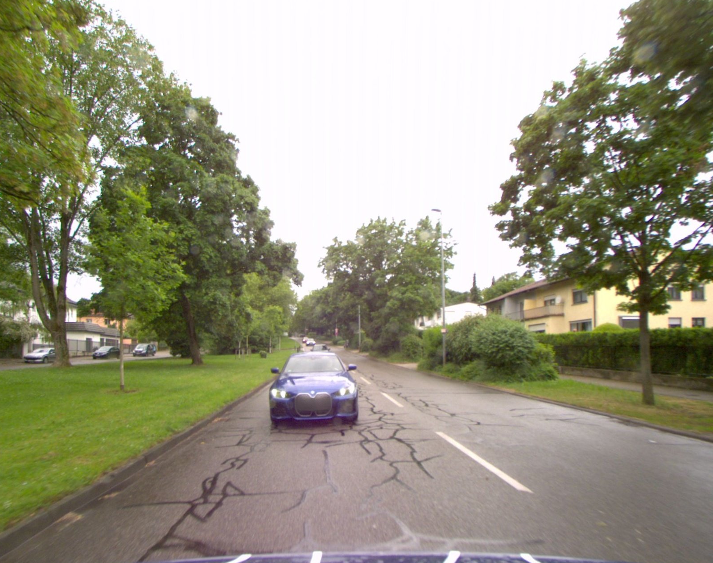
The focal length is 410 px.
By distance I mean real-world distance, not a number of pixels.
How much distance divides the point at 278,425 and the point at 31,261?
973 inches

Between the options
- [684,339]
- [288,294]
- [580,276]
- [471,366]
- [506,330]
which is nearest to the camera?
[580,276]

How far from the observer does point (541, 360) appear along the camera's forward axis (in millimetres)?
16629

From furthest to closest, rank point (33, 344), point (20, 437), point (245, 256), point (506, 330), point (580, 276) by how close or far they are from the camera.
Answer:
point (33, 344)
point (245, 256)
point (506, 330)
point (580, 276)
point (20, 437)

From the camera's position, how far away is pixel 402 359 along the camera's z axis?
108 ft

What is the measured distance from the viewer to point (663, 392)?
12980 mm

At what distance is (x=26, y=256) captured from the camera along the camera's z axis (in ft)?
74.7

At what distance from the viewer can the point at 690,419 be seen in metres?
8.95

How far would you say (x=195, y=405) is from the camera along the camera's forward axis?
32.4 ft

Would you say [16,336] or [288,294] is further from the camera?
[288,294]

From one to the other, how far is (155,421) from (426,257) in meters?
29.6

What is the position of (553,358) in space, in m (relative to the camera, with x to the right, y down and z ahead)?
(7.86, 3.15, 16.87)

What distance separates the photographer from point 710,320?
36.5 metres

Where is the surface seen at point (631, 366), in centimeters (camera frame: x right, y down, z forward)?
(990, 314, 1543)

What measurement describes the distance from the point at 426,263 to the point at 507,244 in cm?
2260

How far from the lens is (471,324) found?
767 inches

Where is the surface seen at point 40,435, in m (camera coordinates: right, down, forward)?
(-5.44, 2.61, 6.18)

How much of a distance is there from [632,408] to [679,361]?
4805 millimetres

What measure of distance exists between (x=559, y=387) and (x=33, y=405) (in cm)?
1586

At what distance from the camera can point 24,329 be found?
3532 centimetres

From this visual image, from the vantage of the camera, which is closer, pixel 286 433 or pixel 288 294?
pixel 286 433

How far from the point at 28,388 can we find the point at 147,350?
156ft
